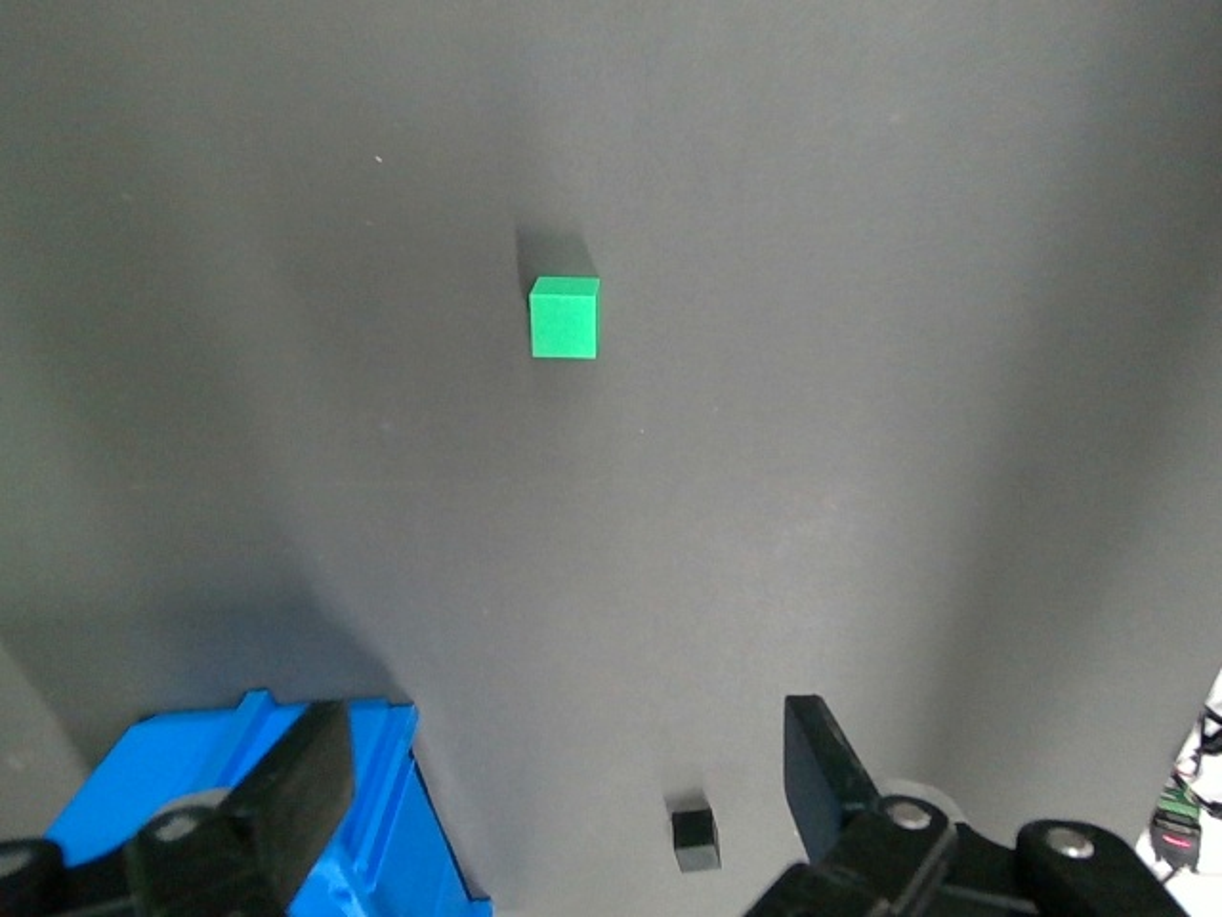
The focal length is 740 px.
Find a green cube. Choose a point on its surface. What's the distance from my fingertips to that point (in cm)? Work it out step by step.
Where the fingertips would meet: pixel (570, 746), depth ≈ 16.4 cm
Green cube: pixel (562, 300), depth ≈ 38.6 cm
Ahead = object depth − fingertip depth = 38.6 − 16.4 = 22.2 cm
Right of the fingertips ≈ -1.8 cm
Down from the fingertips ≈ -14.9 cm
Distance = √(ahead² + right² + down²) = √(22.2² + (-1.8)² + (-14.9)²) = 26.8 cm
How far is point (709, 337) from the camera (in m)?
0.427
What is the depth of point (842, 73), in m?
0.356
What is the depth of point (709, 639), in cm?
54.3
